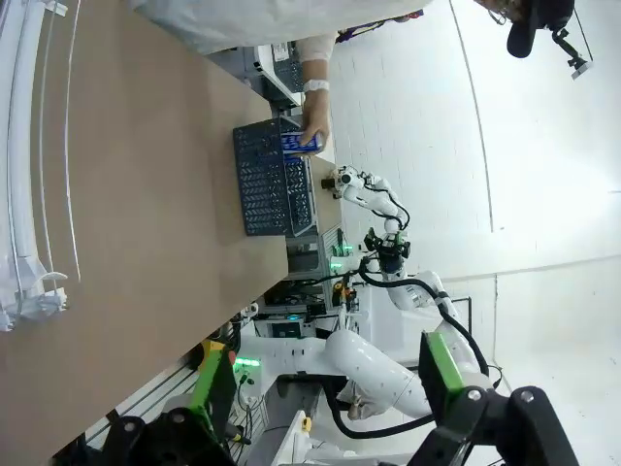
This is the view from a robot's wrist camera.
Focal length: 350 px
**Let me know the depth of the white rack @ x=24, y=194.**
Approximately 0.9 feet.

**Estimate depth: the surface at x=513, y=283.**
Roughly 13.3 feet from the viewpoint.

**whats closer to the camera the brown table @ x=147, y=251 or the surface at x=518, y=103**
Going with the brown table @ x=147, y=251.

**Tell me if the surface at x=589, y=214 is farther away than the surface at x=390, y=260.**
yes

